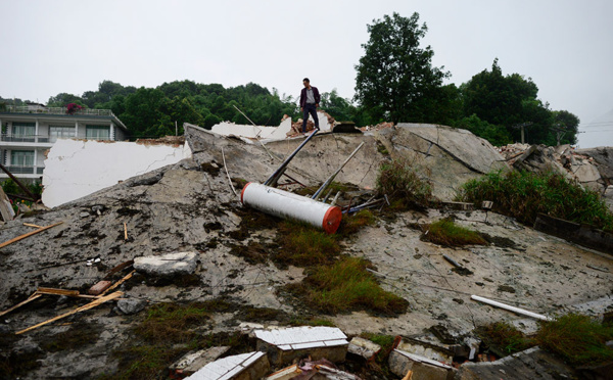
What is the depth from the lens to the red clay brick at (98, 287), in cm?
302.7
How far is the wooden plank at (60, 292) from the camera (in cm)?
292.8
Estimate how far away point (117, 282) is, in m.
3.207
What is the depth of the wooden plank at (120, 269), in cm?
337.6
